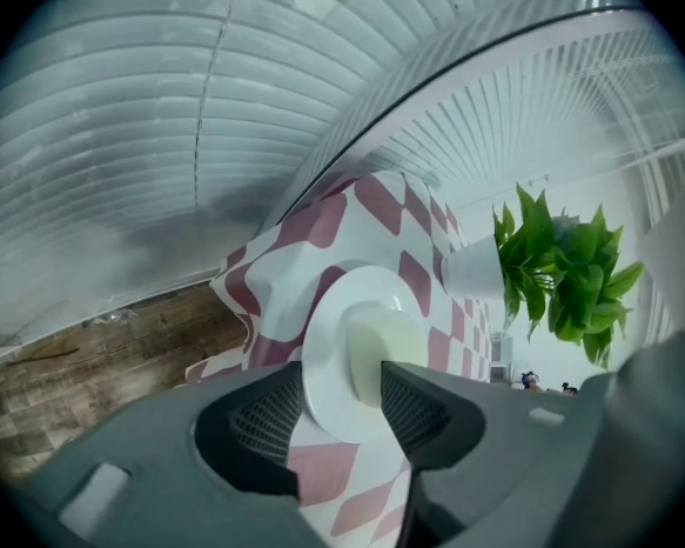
<question>Is it the case that the plate at 328,367 lies farther from the camera than pixel 450,334?
A) No B) Yes</question>
<answer>A</answer>
<question>I need to know: is pixel 436,244 over 59 cm from the camera?
A) No B) Yes</question>
<answer>A</answer>
<question>Estimate the camera's range to pixel 261,216.
A) 39.1 cm B) 20.6 cm C) 10.8 cm D) 5.7 cm</question>
<answer>A</answer>
<question>camera to pixel 377,293 distance pls
A) 31.9 cm B) 7.6 cm C) 15.5 cm</question>
<answer>C</answer>
<question>I'm trying to figure out if pixel 378,162 or pixel 360,279 is closer to the camera. Which?
A) pixel 378,162 B) pixel 360,279</question>
<answer>B</answer>
<question>the depth at pixel 302,180?
A) 13.0 cm B) 26.7 cm</question>
<answer>B</answer>
<question>How far is pixel 450,334 to the plate at 328,367?
A) 16.5 cm B) 8.0 cm C) 23.7 cm D) 11.5 cm</question>
<answer>C</answer>
